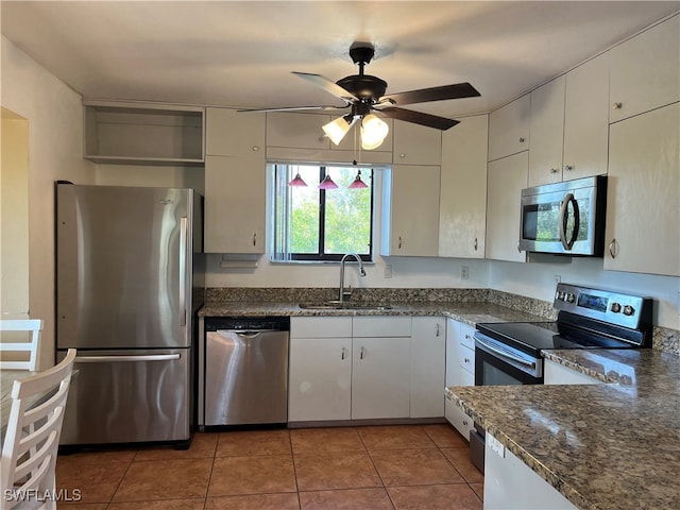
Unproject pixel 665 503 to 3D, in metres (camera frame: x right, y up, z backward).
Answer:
(0.62, -0.48, -0.90)

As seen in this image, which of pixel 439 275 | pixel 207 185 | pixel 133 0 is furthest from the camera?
pixel 439 275

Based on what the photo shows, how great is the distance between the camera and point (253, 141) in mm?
3410

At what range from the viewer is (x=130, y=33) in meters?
2.18

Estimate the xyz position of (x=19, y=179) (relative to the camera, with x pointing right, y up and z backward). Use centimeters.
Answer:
(-172, 41, -251)

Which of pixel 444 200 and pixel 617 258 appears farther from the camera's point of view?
pixel 444 200

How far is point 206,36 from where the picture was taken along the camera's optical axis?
219 centimetres

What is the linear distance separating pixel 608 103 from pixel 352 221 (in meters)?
2.12

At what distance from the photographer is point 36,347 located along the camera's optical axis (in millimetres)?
2090

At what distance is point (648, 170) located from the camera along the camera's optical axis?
6.60 feet

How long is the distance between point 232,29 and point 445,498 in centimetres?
256

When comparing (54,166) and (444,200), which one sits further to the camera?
(444,200)

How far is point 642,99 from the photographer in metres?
2.06

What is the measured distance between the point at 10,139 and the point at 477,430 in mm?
3081

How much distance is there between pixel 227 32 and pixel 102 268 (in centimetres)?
165

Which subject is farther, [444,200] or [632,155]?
[444,200]

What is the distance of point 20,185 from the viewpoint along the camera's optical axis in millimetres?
2510

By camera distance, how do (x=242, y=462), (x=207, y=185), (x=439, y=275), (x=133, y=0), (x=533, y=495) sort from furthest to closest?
(x=439, y=275) → (x=207, y=185) → (x=242, y=462) → (x=133, y=0) → (x=533, y=495)

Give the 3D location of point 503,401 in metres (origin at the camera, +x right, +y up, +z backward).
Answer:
(0.51, -0.45, -1.45)

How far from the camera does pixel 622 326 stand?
92.4 inches

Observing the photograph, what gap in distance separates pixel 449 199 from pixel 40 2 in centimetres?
274

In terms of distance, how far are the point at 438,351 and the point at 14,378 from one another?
2.55 metres

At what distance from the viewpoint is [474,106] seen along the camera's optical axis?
328cm
